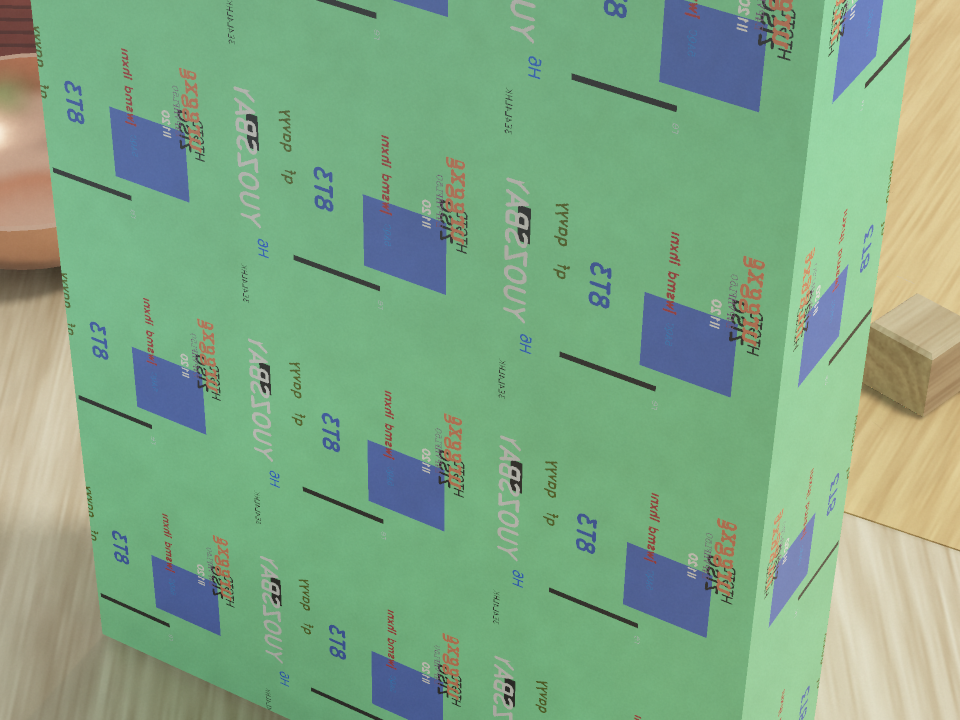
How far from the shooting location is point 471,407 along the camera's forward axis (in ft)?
1.928

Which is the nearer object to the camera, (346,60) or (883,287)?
(346,60)

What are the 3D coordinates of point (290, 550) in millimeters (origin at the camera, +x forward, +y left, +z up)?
(655, 52, -52)

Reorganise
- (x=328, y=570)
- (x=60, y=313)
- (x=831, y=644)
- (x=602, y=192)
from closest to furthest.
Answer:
(x=602, y=192) < (x=328, y=570) < (x=831, y=644) < (x=60, y=313)

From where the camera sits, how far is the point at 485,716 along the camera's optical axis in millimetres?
649

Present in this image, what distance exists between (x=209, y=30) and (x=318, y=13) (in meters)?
0.034

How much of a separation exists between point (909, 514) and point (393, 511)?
222 millimetres

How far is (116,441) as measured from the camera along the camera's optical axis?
67.0cm

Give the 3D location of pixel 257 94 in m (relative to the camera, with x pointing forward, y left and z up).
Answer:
(0.569, 0.053, 0.063)

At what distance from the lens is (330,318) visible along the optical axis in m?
0.597

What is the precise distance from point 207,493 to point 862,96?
0.235 m

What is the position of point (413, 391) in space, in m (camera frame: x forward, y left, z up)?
(0.595, 0.017, -0.008)

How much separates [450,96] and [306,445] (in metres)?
0.128

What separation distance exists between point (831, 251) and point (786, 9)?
0.241 feet

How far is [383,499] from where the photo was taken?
62.3 cm

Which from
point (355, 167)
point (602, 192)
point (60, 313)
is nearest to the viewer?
point (602, 192)

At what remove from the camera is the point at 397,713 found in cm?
66.9

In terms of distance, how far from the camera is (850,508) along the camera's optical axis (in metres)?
0.776

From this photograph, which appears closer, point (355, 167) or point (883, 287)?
point (355, 167)

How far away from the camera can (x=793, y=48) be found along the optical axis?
1.583ft

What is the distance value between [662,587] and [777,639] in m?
0.037

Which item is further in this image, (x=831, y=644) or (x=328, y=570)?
(x=831, y=644)

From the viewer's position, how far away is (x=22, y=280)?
0.872 meters
